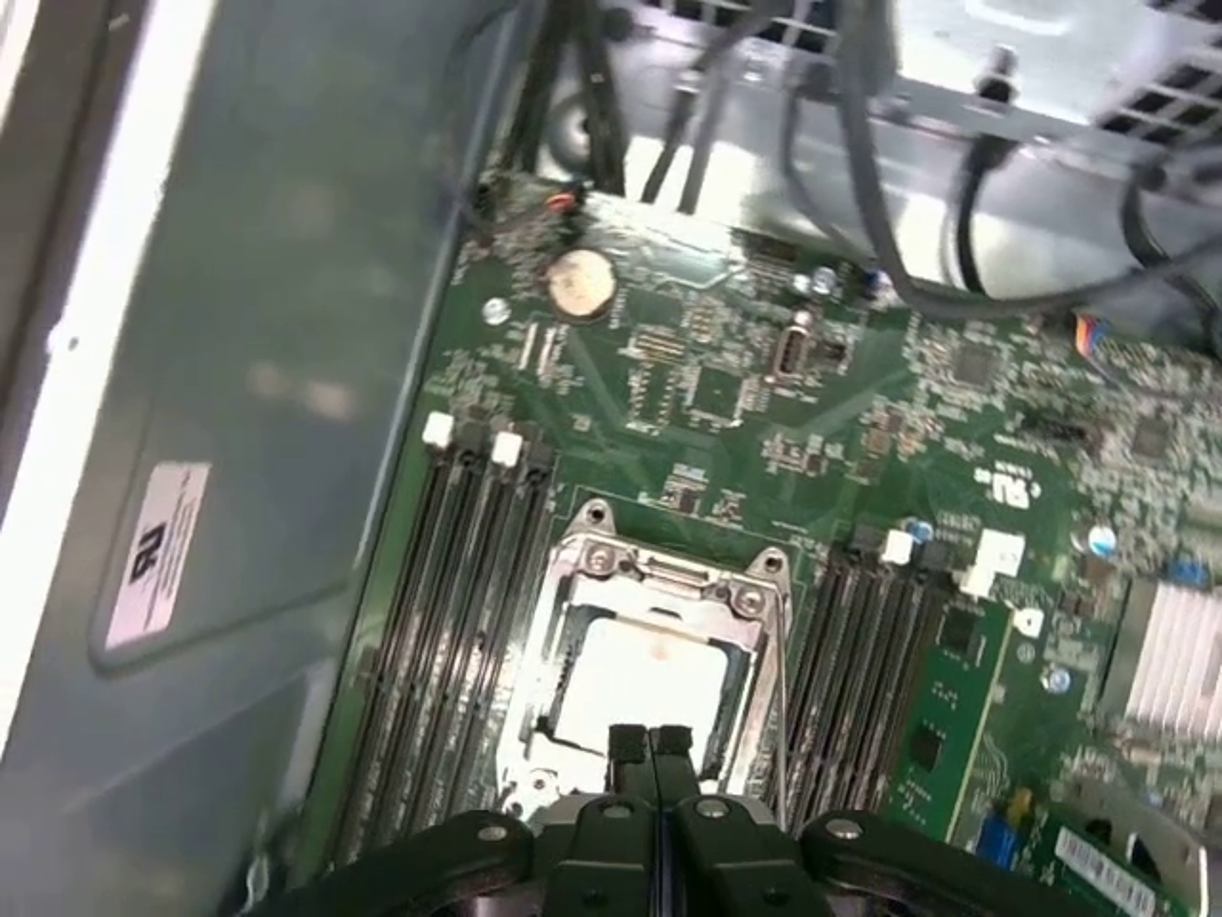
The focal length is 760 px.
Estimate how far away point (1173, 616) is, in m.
0.22
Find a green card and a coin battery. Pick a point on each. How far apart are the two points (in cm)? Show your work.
Green card: pixel (953, 713), depth ≈ 20.5 cm
Coin battery: pixel (579, 285), depth ≈ 22.7 cm
Offset in the image plane ≈ 15.9 cm
Depth offset = 22.7 - 20.5 = 2.2 cm
Straight-line distance = √(offset in the image plane² + depth offset²) = √(15.9² + 2.2²) = 16.1 cm
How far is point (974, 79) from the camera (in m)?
0.15
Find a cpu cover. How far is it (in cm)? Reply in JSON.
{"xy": [659, 570], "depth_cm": 22.6}
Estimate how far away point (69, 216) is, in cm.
8.5
